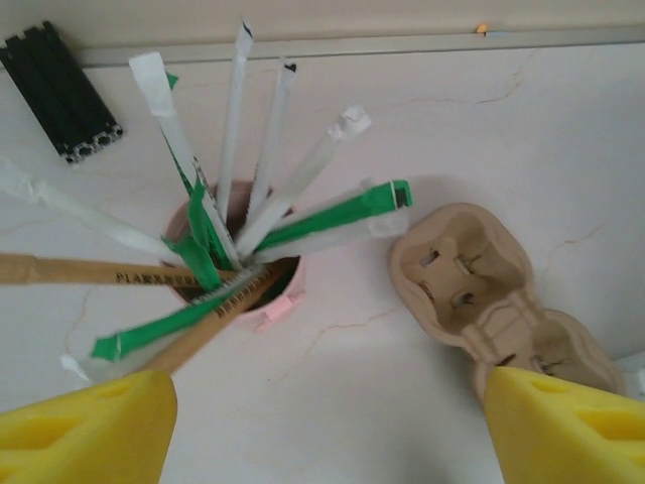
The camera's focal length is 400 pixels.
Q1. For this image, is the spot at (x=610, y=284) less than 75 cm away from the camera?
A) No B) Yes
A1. B)

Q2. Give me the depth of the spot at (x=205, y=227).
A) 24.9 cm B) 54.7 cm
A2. A)

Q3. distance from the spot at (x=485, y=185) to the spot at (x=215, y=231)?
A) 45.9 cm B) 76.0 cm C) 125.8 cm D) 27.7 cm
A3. D)

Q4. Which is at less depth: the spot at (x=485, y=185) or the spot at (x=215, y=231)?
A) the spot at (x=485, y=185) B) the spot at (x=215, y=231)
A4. B)

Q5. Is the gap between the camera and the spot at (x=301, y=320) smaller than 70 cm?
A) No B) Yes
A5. B)

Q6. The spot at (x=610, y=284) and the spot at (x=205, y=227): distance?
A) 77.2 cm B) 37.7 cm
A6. B)

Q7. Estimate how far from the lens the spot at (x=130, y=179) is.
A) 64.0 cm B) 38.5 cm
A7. B)

